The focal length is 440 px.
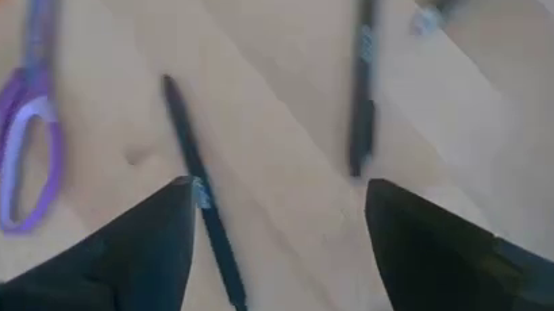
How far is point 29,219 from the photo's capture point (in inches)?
10.23

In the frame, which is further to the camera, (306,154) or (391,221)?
(306,154)

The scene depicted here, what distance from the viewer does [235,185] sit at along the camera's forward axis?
0.256m

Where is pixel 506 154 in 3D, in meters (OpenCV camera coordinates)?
(0.121, -0.001, 0.244)

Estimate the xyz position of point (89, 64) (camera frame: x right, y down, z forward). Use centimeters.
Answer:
(-11.8, -5.7, 26.6)

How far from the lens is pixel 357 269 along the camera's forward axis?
9.85 inches

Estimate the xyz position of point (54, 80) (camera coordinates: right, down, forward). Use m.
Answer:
(-0.142, -0.048, 0.267)

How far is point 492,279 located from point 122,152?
0.235m

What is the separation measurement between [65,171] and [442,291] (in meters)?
0.248

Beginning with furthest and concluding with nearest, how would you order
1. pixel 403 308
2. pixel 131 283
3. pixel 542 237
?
1. pixel 542 237
2. pixel 403 308
3. pixel 131 283

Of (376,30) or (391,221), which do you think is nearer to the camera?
(391,221)

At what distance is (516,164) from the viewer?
24.4 centimetres

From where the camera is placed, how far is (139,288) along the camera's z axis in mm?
67

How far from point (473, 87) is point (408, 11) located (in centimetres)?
5.5

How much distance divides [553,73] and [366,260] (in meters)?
0.140

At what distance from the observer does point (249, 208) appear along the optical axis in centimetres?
25.6

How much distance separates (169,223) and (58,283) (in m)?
0.025

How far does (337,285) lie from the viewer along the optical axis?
25.1cm

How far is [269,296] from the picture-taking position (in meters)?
0.254

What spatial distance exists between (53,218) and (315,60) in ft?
0.614

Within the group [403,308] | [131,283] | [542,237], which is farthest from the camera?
[542,237]

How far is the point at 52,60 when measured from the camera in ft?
0.878

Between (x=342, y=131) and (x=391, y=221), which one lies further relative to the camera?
(x=342, y=131)
